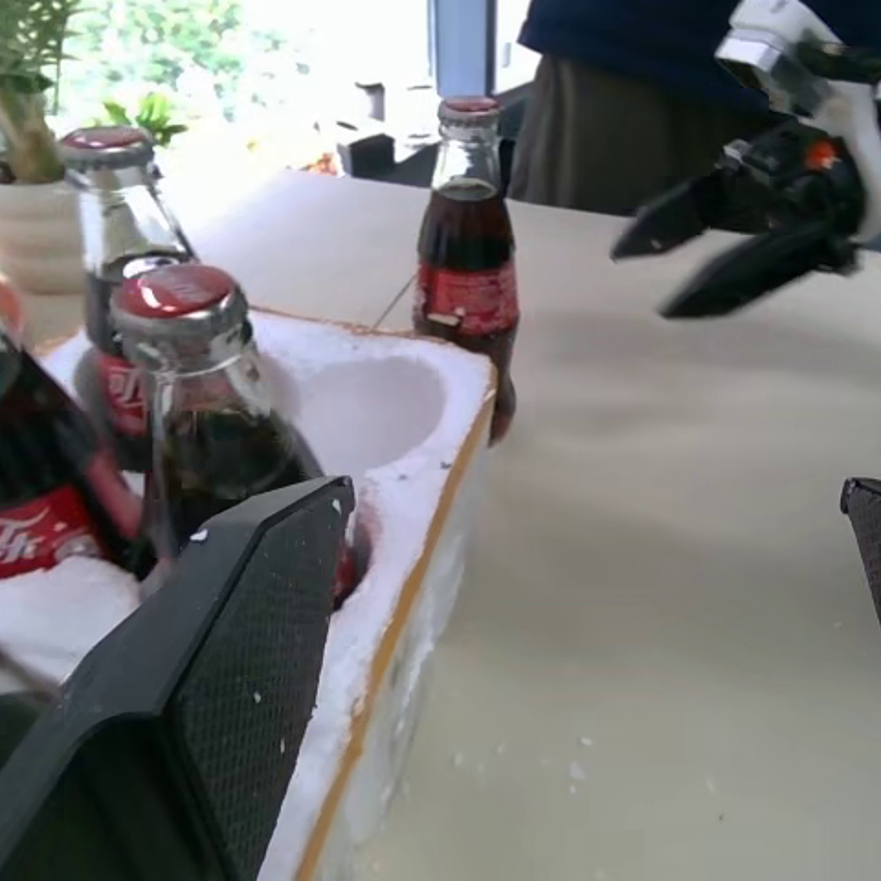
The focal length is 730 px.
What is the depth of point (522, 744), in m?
0.27
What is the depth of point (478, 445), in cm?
27.0
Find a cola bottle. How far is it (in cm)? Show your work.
Location: (467, 292)
Opposite edges: (419, 270), (512, 270)
Apparent size = 512 - 419 = 93 px
Physical size: about 4.4 cm
Distance from the camera = focal length * physical size / apparent size = 730 * 4.4 / 93 = 34.5 cm
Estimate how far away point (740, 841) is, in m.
0.25
